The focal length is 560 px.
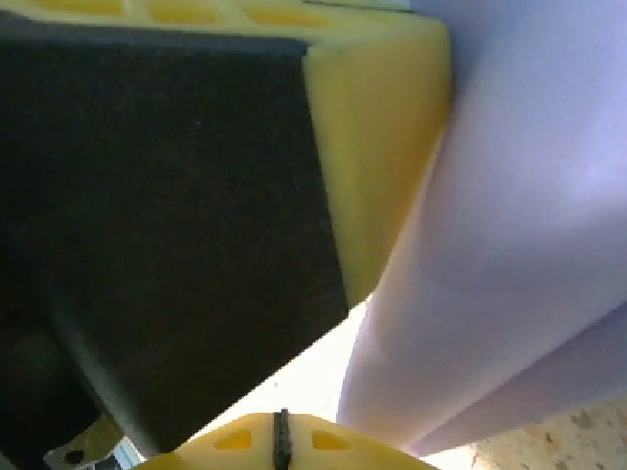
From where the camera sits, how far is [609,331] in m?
0.068

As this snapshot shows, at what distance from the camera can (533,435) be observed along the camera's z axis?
87mm

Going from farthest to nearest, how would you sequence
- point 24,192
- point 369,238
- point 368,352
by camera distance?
1. point 368,352
2. point 369,238
3. point 24,192

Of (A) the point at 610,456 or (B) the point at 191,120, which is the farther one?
(A) the point at 610,456

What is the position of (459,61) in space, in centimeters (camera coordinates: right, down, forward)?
(2.1, -2.5, 8.3)

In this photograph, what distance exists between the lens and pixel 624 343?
67 mm

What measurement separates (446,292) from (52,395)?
0.054 metres

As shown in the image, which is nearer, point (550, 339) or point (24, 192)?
point (24, 192)

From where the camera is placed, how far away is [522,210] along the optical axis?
2.66 inches

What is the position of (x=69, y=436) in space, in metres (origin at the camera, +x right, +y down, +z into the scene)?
(-0.034, 0.028, 0.074)

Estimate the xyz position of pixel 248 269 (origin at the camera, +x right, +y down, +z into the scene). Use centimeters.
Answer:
(-0.7, 0.4, 6.1)

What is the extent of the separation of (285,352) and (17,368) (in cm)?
3.4

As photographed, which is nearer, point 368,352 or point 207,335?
point 207,335

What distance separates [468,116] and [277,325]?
38 mm

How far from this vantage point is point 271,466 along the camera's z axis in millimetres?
71

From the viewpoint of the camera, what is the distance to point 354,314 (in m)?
0.114

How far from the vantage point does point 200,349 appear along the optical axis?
6.4 centimetres

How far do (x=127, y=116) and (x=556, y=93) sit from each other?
49mm

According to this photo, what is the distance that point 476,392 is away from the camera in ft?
0.260

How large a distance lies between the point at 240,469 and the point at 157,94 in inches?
1.88

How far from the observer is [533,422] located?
80mm

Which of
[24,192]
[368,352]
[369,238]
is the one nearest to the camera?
[24,192]

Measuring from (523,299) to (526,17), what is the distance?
0.116ft
